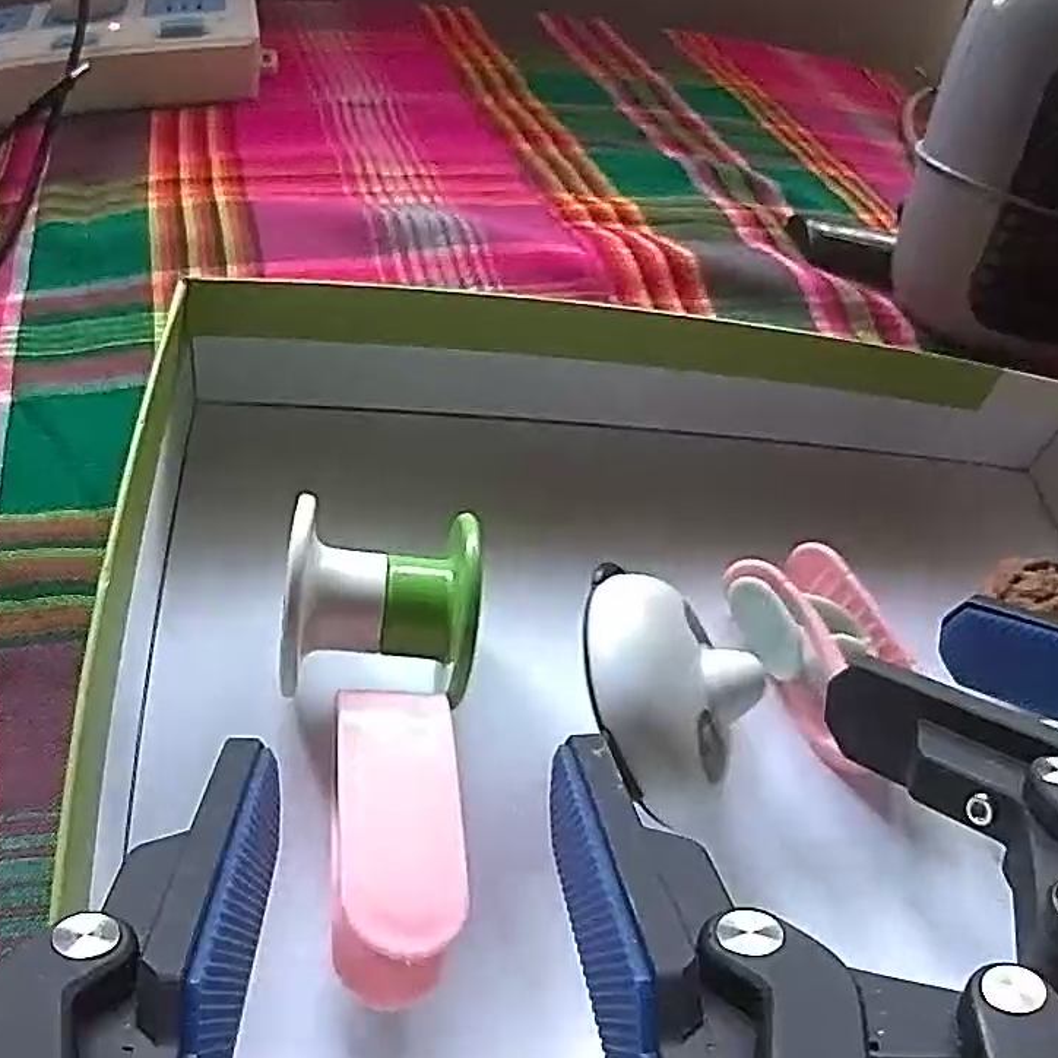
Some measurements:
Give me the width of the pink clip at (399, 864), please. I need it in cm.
About 1.8 centimeters.
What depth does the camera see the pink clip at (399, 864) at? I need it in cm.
11.7 centimeters or so.
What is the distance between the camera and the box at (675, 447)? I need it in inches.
About 8.2 inches from the camera.
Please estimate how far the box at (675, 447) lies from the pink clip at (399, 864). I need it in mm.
130 millimeters or so.
